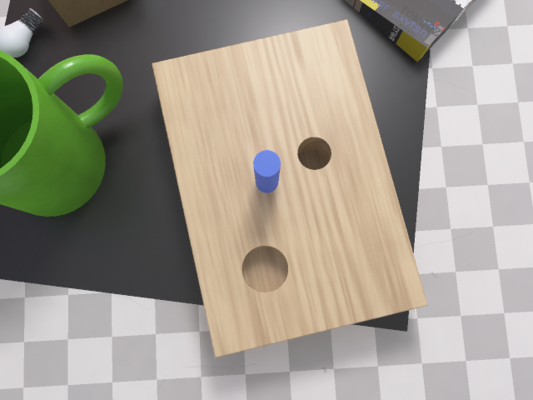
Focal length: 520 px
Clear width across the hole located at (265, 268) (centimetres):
3
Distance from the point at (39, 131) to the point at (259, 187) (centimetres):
12
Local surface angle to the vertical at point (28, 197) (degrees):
0
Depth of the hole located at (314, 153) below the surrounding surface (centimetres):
3
